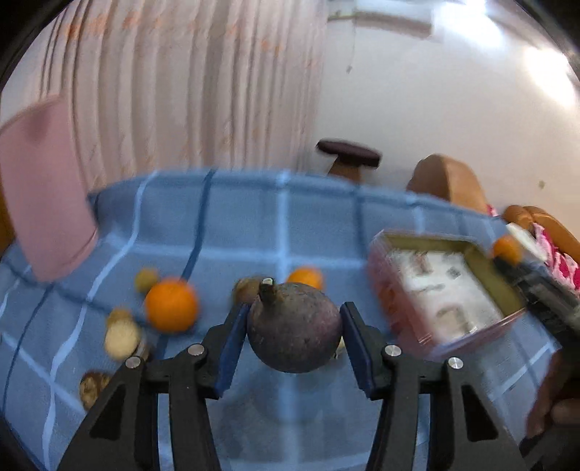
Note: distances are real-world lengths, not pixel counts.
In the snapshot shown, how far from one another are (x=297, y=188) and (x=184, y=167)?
1016mm

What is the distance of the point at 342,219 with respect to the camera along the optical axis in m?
0.292

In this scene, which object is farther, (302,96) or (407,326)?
(302,96)

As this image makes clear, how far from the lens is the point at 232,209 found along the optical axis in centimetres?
27.6

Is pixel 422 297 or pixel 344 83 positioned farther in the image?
pixel 344 83

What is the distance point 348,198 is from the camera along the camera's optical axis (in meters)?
0.298

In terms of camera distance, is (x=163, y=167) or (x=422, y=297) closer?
(x=422, y=297)

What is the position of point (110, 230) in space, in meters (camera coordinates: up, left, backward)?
(0.029, 0.270, -0.250)

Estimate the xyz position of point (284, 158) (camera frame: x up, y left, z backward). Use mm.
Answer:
(871, 73, -1998)

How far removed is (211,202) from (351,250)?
192 millimetres

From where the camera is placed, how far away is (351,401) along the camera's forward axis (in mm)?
134

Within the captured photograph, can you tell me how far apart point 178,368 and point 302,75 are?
226.1cm

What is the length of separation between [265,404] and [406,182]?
8.481ft

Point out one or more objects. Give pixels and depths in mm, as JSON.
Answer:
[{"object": "mangosteen", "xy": [294, 328], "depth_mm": 88}]

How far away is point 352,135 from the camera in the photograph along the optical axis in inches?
85.85

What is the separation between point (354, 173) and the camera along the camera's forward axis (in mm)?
1945

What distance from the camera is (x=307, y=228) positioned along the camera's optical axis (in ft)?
0.928

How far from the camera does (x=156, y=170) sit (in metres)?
0.894
